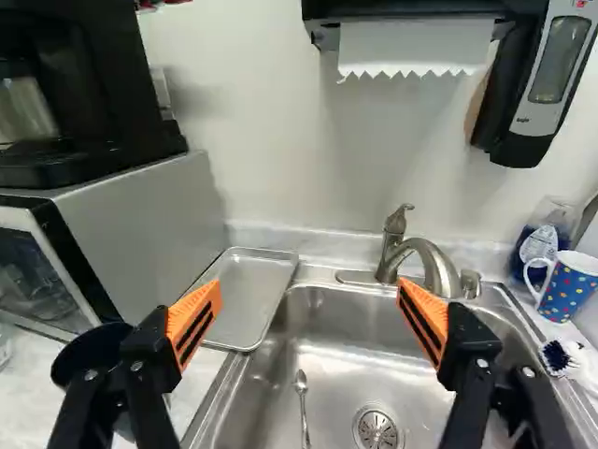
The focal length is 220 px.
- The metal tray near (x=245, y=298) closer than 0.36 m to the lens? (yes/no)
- no
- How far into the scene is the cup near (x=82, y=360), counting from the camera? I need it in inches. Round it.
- Looks like 10 in.
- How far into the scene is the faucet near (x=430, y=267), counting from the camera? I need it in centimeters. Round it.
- The depth is 34 cm.
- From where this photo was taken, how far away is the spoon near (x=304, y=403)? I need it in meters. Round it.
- Around 0.51 m.
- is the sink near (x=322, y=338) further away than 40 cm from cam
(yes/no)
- yes
